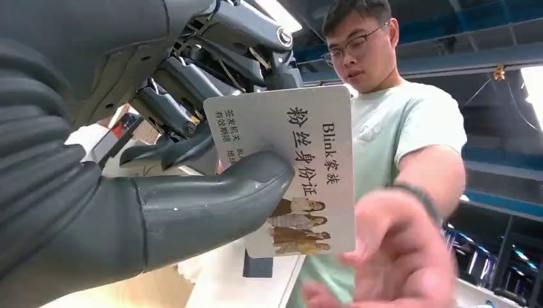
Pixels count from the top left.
spatial distance the surface at column 387, row 138 to the surface at column 159, row 279: 582 mm.
spatial distance the surface at column 234, row 253 to the surface at column 209, row 274: 52 mm.
spatial distance the surface at column 216, row 279 to the surface at column 247, row 270: 67 mm.
